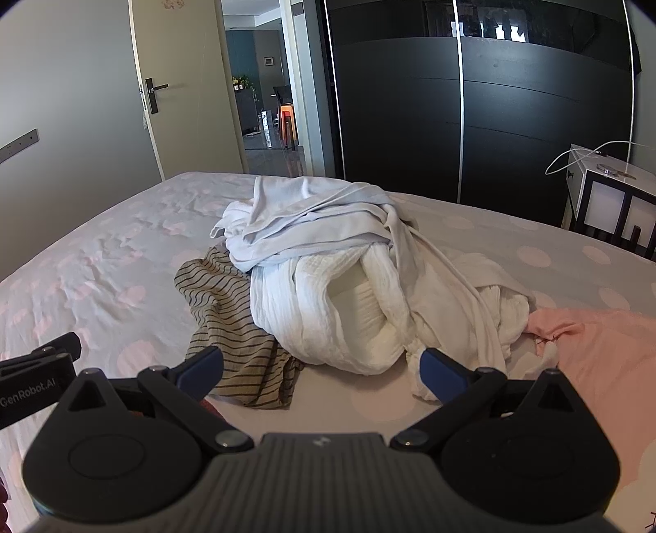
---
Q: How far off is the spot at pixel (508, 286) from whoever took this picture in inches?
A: 13.0 inches
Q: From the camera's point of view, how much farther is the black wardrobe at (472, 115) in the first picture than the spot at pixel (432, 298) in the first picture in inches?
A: 36.1 inches
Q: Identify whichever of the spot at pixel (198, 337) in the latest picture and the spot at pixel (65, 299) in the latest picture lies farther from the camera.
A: the spot at pixel (65, 299) in the latest picture
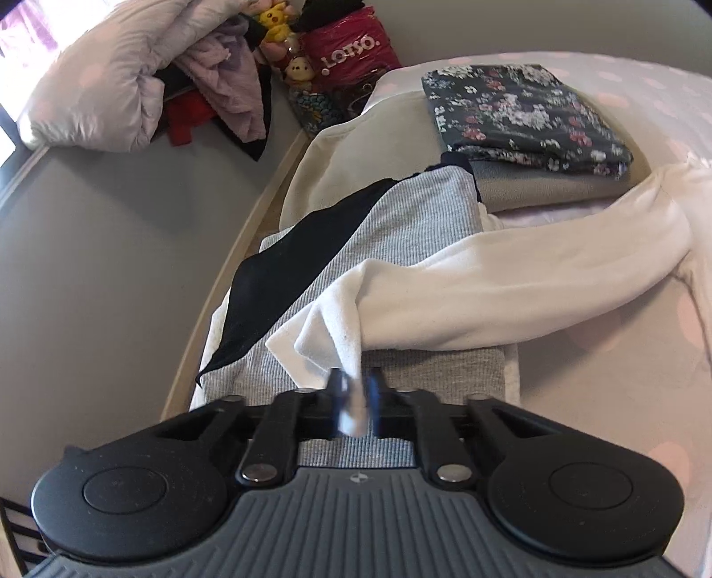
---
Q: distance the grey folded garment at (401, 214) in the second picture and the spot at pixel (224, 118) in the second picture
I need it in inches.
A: 43.5 inches
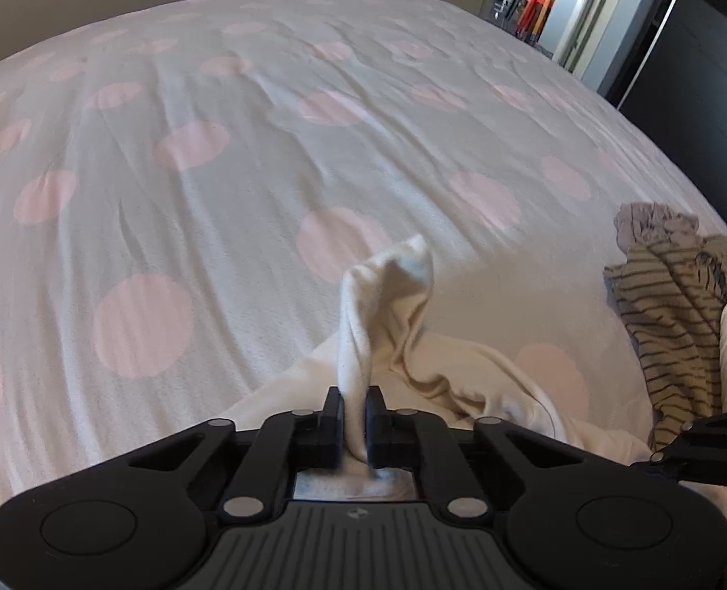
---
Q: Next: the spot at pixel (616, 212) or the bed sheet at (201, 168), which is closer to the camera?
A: the bed sheet at (201, 168)
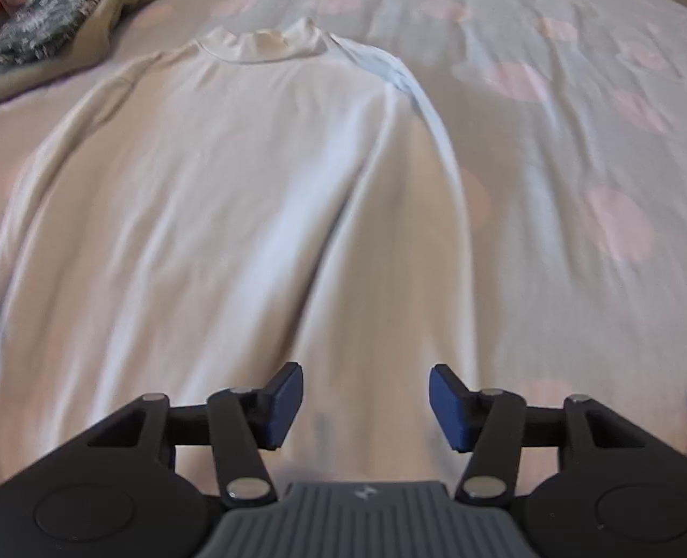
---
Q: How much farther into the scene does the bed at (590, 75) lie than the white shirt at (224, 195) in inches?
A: 2.3 inches
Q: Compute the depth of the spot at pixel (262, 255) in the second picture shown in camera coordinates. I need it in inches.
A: 11.7 inches
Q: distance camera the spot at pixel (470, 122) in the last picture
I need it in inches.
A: 12.7 inches
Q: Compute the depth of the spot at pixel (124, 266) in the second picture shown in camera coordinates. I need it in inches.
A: 33.7 inches
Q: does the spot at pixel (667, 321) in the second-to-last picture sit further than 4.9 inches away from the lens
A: yes
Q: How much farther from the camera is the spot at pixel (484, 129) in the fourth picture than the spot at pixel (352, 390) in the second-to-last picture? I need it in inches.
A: 6.9 inches
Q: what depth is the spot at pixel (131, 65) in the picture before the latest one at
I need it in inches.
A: 15.4 inches
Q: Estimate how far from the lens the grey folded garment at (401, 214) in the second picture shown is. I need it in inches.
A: 9.7 inches
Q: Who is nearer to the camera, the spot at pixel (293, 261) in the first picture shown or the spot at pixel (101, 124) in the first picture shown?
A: the spot at pixel (293, 261) in the first picture shown
